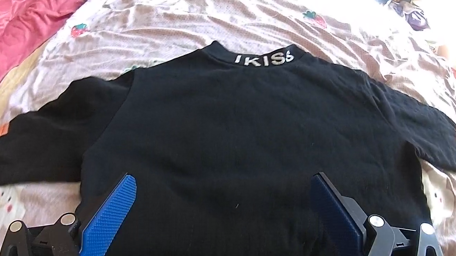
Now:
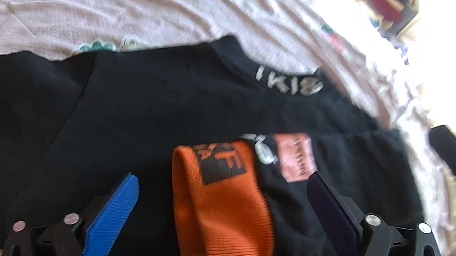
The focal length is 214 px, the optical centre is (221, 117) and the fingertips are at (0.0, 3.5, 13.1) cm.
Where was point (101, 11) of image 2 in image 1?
[133, 48]
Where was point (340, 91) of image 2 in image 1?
[315, 56]
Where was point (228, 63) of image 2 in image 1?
[213, 57]
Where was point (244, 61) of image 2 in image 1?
[226, 54]
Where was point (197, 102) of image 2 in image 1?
[196, 82]
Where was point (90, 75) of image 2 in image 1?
[132, 81]
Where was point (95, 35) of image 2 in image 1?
[132, 62]
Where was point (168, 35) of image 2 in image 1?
[177, 53]
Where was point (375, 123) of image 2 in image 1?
[359, 73]
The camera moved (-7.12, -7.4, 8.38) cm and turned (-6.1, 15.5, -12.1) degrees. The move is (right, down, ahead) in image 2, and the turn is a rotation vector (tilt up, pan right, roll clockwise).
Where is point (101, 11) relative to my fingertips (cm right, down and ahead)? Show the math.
Same point in image 1: (133, 48)
Lens distortion: too large to triangulate
Depth: about 19.2 cm
Right of the camera: about -13.4 cm
Down from the camera: about -12.0 cm
Offset = (right, down, depth) - fingertips = (-13.4, -12.0, 19.2) - (0.0, 3.5, 13.1) = (-13.4, -15.5, 6.1) cm
Between the fingers? no
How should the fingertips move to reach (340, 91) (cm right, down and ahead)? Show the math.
Same point in image 1: (315, 56)
Lens distortion: significant, but it mostly cancels in the depth
Without the rotation = (315, 56) rotated by (6.1, -15.5, 12.1) degrees = (266, 51)
Shift in x = 266 - 340 = -74 px
Pixels from centre = 266 - 221 = 45 px
Depth = (focal length * move right - pixels from centre * move ahead) / shift = (214 * (-7.12) - 45 * 8.38) / (-74) = (-1523.68 - 377.1) / (-74) = -1900.78 / (-74) = 25.7 cm
Right of the camera: about 16.1 cm
Down from the camera: about -3.5 cm
Offset = (right, down, depth) - fingertips = (16.1, -3.5, 25.7) - (0.0, 3.5, 13.1) = (16.1, -7.0, 12.6) cm
Between the fingers? no
